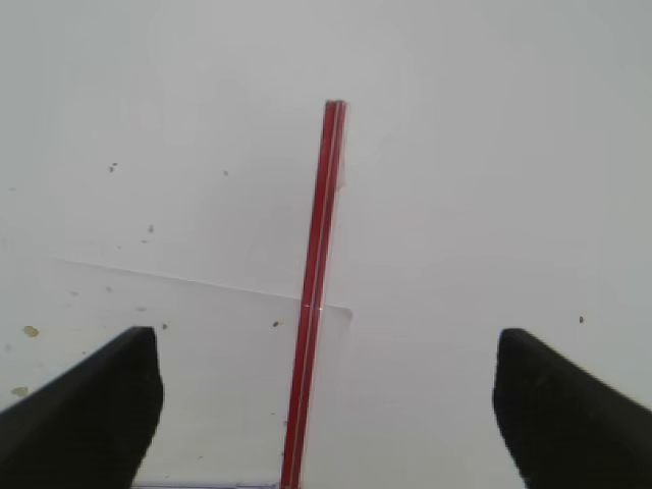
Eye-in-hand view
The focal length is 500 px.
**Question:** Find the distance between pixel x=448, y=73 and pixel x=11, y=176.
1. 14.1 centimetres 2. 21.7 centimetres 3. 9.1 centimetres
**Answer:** 2.

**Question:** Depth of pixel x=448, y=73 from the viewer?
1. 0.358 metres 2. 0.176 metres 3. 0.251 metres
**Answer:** 3.

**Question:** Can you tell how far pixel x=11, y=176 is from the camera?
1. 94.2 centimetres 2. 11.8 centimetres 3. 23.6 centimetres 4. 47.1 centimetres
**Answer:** 3.

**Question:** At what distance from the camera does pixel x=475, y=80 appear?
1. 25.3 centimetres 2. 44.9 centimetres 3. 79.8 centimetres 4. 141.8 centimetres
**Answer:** 1.

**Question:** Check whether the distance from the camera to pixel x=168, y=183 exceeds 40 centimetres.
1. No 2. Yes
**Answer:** 1.

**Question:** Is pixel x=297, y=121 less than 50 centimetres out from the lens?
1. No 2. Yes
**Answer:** 2.

